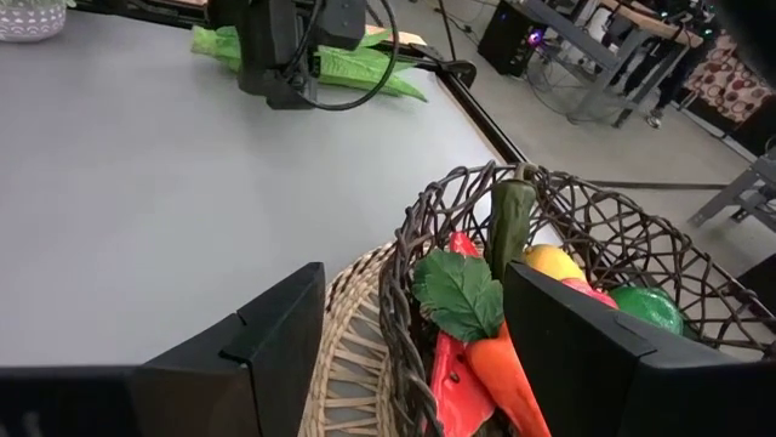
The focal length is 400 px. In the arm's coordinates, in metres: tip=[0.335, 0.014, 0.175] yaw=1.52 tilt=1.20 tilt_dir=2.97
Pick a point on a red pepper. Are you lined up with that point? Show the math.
Red pepper: pixel (464, 402)
Where the gripper would land, going straight down: below the image
Gap right in the image ~ 0.073 m
Gap up in the image ~ 0.024 m
Image right, in the arm's axes = (cos(yaw), sin(yaw)) = (cos(1.52), sin(1.52)) = (0.051, 0.999)
Image up, in the arm's axes = (-sin(yaw), cos(yaw)) = (-0.999, 0.051)
Move = gap right * image right + gap up * image up = 0.073 * (0.051, 0.999) + 0.024 * (-0.999, 0.051) = (-0.020, 0.074) m
Goal = tip + move = (0.335, 0.014) + (-0.020, 0.074) = (0.315, 0.088) m
Distance to move = sqrt((-0.020)**2 + 0.074**2) = 0.077 m
Lined up (within 0.02 m)? 0.077 >= 0.02, so no
